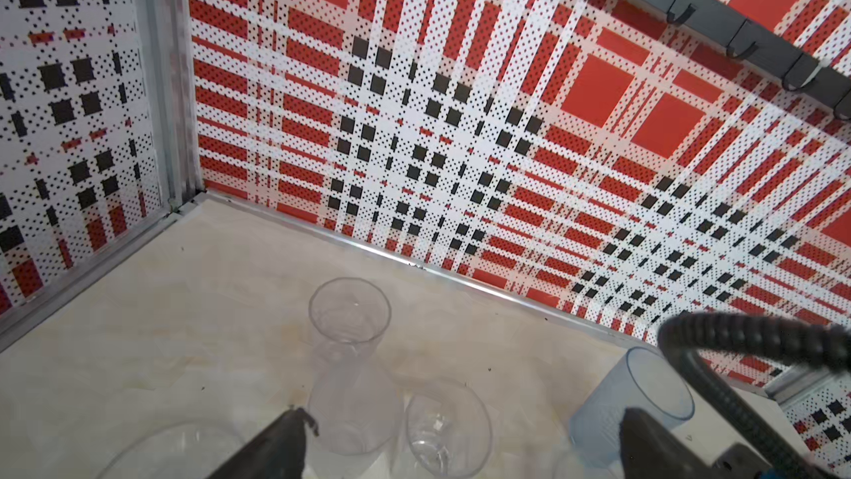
### Say whether the arm needs to shift left or right to align with the frosted cup at (593, 424). Reply in plain English.
Relative to the gripper, the frosted cup at (593, 424) is on the right.

### What's the distance to the frosted cup at (593, 424) from the camera position (cm)? Reply in plain English.
Seen from the camera, the frosted cup at (593, 424) lies at a depth of 41.3 cm.

